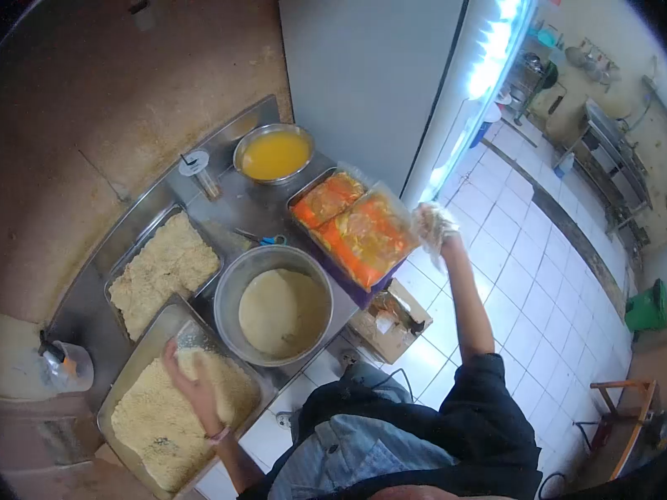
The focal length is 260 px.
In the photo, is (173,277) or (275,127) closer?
(173,277)

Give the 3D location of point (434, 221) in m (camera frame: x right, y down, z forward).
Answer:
(0.195, -0.056, 0.466)

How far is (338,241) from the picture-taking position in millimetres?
567

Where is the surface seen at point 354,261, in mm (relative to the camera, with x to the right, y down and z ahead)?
(46, 24, 557)

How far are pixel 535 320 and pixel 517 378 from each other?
0.425m

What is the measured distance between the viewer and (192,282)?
541mm

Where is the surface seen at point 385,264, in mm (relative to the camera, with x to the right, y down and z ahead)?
(113, 32, 556)

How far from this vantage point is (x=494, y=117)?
1556mm

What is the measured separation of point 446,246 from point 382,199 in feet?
0.707

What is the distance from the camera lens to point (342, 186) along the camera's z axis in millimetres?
658

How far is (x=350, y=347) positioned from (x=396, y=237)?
0.887 metres

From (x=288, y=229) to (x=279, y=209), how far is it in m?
0.106

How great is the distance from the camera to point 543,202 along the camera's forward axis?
173.2 cm

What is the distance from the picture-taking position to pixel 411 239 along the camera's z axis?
56.4 centimetres

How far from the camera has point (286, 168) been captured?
813 millimetres

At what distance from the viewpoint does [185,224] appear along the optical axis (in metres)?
0.612

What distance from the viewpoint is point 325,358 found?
1.269m

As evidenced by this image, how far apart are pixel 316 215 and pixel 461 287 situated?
38.1 centimetres

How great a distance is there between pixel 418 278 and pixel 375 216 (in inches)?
37.63
